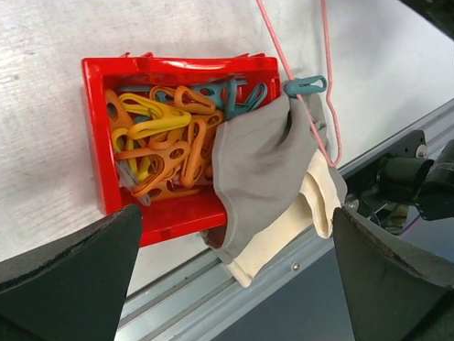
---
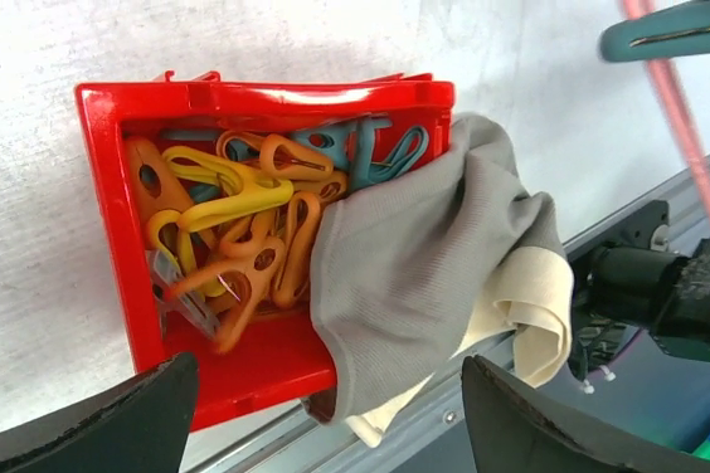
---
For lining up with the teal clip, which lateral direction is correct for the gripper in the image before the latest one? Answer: Right
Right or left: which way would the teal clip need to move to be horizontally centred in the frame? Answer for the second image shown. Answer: Left
